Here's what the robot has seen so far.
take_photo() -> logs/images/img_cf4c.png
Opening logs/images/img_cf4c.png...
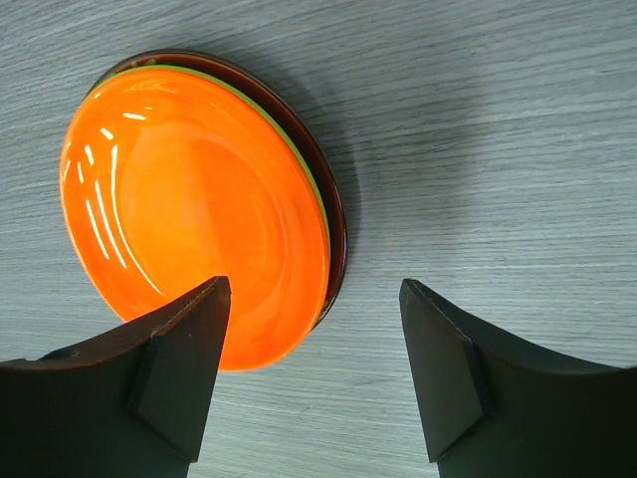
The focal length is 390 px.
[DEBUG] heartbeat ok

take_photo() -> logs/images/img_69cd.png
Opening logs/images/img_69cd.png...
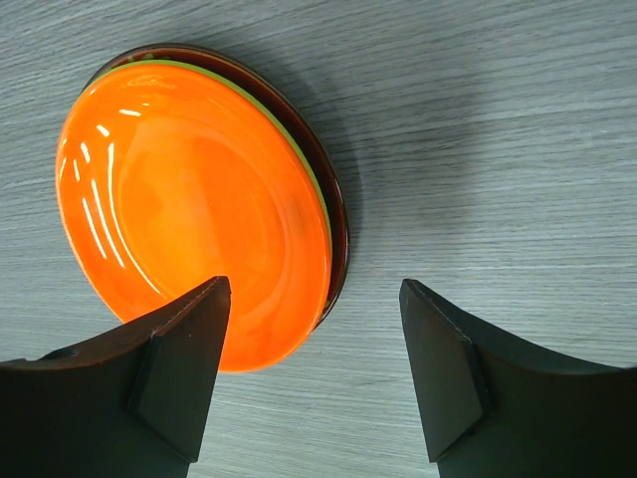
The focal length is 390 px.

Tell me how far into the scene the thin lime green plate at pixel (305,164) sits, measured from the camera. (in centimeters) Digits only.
15.0
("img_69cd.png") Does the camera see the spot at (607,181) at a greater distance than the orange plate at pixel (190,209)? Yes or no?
no
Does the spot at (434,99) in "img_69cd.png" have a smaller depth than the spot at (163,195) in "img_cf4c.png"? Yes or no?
yes
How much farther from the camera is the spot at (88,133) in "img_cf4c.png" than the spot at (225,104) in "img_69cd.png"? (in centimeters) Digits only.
3.6
